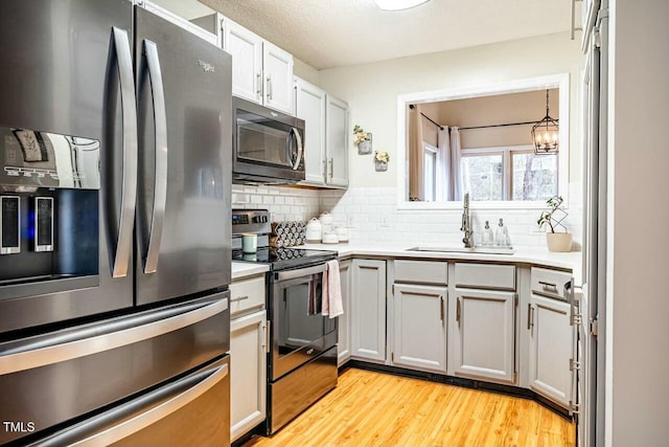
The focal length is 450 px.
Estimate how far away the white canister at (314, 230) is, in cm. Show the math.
Edge pixels: (314, 218), (313, 243)
Physical span ≈ 21.1 cm
Span in pixels = sqrt((314 - 313)^2 + (243 - 218)^2) = 25 px
Depth = focal length * physical span / span in pixels = 450 * 21.1 / 25 = 379.8 cm
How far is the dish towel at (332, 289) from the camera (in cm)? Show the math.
Edge pixels: (328, 261), (333, 318)
Physical span ≈ 35.2 cm
Span in pixels = sqrt((333 - 328)^2 + (318 - 261)^2) = 57 px
Depth = focal length * physical span / span in pixels = 450 * 35.2 / 57 = 277.9 cm
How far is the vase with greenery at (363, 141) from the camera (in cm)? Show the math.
Edge pixels: (357, 124), (360, 155)
Physical span ≈ 26.7 cm
Span in pixels = sqrt((360 - 357)^2 + (155 - 124)^2) = 31 px
Depth = focal length * physical span / span in pixels = 450 * 26.7 / 31 = 387.6 cm
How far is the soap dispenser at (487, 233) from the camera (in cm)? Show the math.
Edge pixels: (488, 220), (486, 247)
Physical span ≈ 20.4 cm
Span in pixels = sqrt((488 - 486)^2 + (247 - 220)^2) = 27 px
Depth = focal length * physical span / span in pixels = 450 * 20.4 / 27 = 340.0 cm
